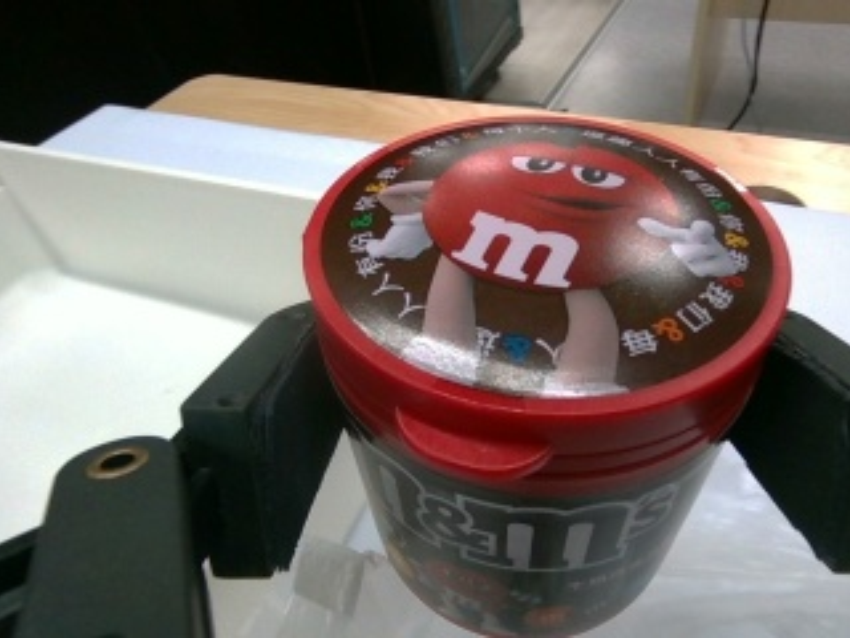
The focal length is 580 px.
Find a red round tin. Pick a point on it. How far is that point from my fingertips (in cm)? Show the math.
Where the fingertips would meet: at (544, 352), depth ~ 11.2 cm
Red round tin: at (548, 264), depth ~ 7.1 cm
Forward = object depth - fingertip depth = 7.1 - 11.2 = -4.1 cm
Right of the fingertips ~ -0.3 cm
Down from the fingertips ~ -1.3 cm
Straight-line distance = sqrt(forward**2 + right**2 + down**2) = sqrt((-4.1)**2 + (-0.3)**2 + (-1.3)**2) = 4.3 cm
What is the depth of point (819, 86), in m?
1.657
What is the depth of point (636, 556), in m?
0.080
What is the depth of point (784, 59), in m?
1.787
